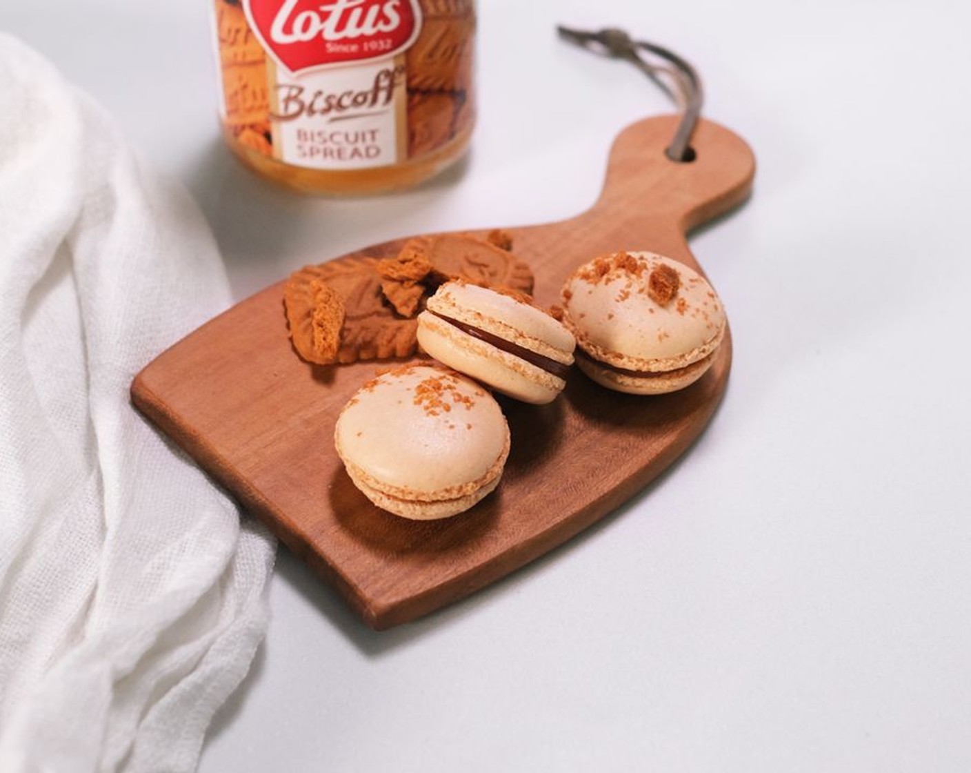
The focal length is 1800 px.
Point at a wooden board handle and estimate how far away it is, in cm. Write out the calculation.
Pixel: (645, 201)
Opposite edges: (534, 266), (744, 143)
Apparent size = sqrt((744 - 534)**2 + (266 - 143)**2) = 243 px
Actual size ~ 7.9 cm
Distance = focal length * actual size / apparent size = 1800 * 7.9 / 243 = 58.5 cm
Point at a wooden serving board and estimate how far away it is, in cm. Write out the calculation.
Pixel: (549, 446)
Opposite edges: (243, 504), (747, 189)
Apparent size = sqrt((747 - 243)**2 + (504 - 189)**2) = 594 px
Actual size ~ 16.2 cm
Distance = focal length * actual size / apparent size = 1800 * 16.2 / 594 = 49.1 cm
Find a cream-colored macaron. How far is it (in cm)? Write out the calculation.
Pixel: (423, 442)
Opposite edges: (336, 428), (507, 453)
Apparent size = sqrt((507 - 336)**2 + (453 - 428)**2) = 173 px
Actual size ~ 4.4 cm
Distance = focal length * actual size / apparent size = 1800 * 4.4 / 173 = 45.8 cm
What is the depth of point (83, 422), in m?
0.489
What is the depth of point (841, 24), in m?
0.738
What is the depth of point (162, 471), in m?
0.480
